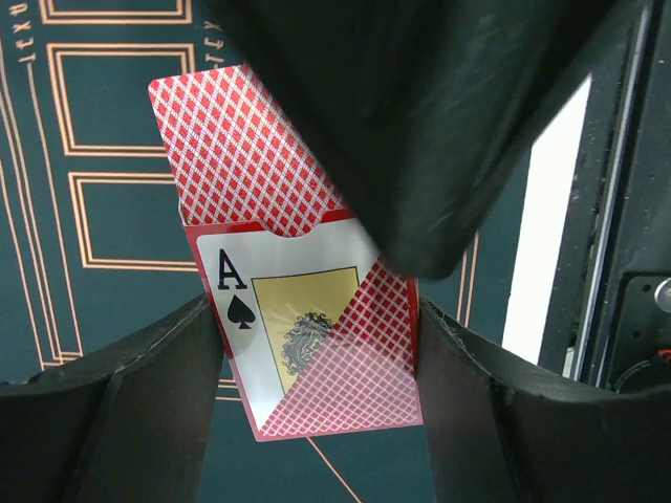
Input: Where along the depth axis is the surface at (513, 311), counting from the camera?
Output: 13.2 in, roughly.
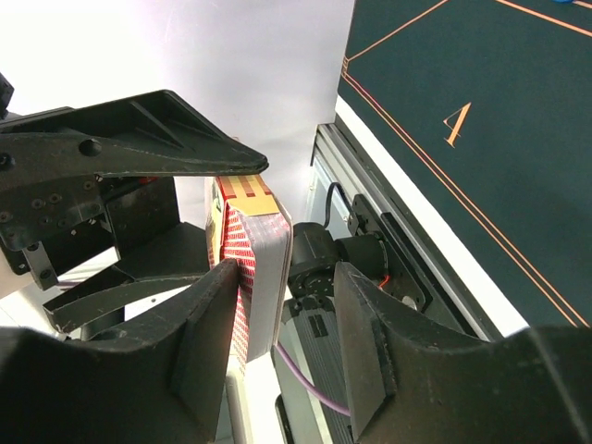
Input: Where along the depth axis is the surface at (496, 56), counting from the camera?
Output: 11.5 in, roughly.
